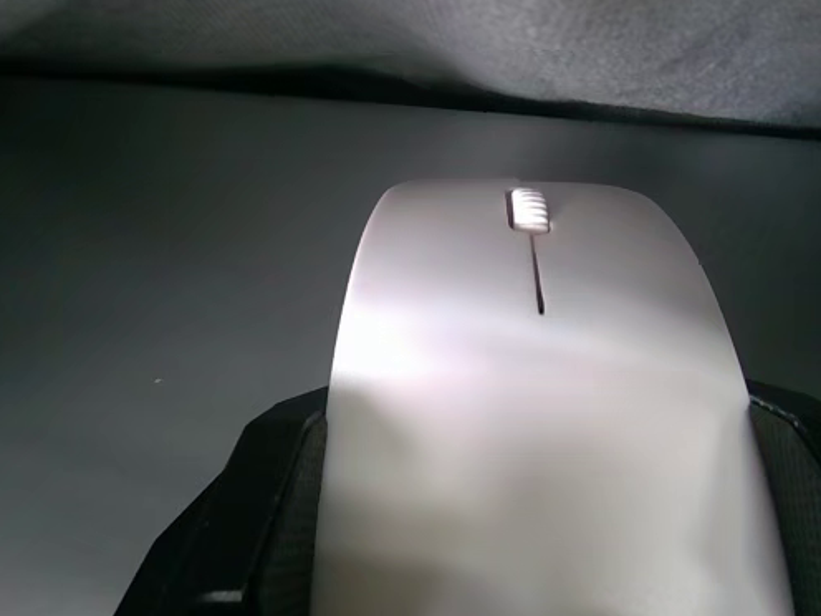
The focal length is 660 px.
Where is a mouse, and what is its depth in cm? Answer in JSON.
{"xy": [550, 560], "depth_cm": 7.1}
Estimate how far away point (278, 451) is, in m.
0.073
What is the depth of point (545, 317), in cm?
8.5
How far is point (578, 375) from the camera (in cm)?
8.0
